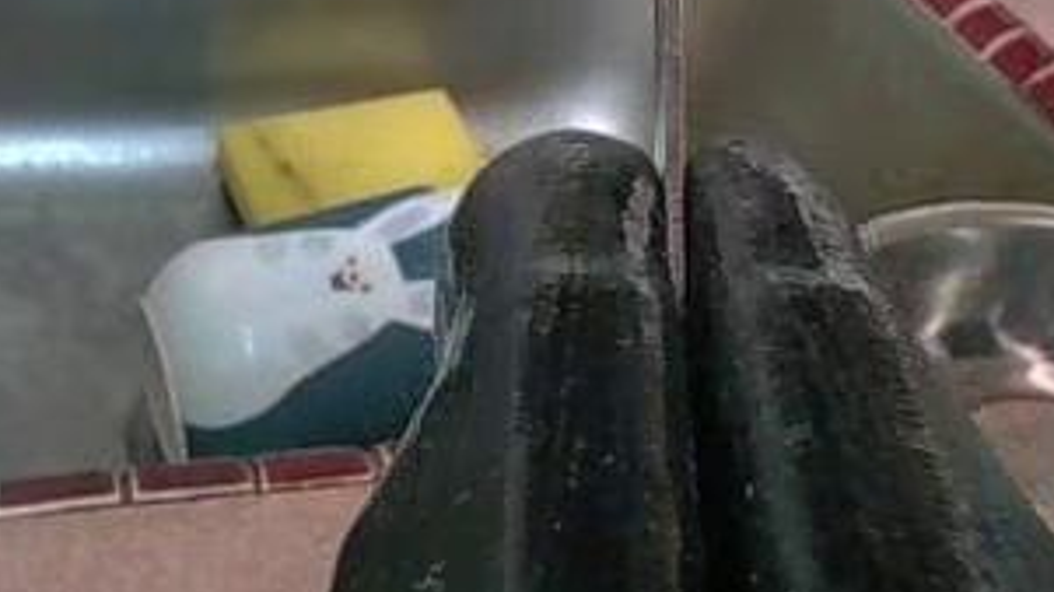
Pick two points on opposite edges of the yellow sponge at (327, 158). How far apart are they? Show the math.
True span ≈ 9.2 cm
Endpoints: (226, 178), (467, 133)
Span in pixels = √((467 − 226)² + (178 − 133)²) = 245 px
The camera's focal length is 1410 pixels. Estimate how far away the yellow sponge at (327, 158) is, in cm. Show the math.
Depth = focal length × true span ÷ span in pixels = 1410 × 9.2 ÷ 245 = 52.9 cm
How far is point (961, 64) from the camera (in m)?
0.427
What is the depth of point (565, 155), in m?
0.100
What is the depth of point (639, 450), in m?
0.067
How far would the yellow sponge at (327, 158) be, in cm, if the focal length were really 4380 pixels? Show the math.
Depth = focal length × true span ÷ span in pixels = 4380 × 9.2 ÷ 245 = 164.5 cm
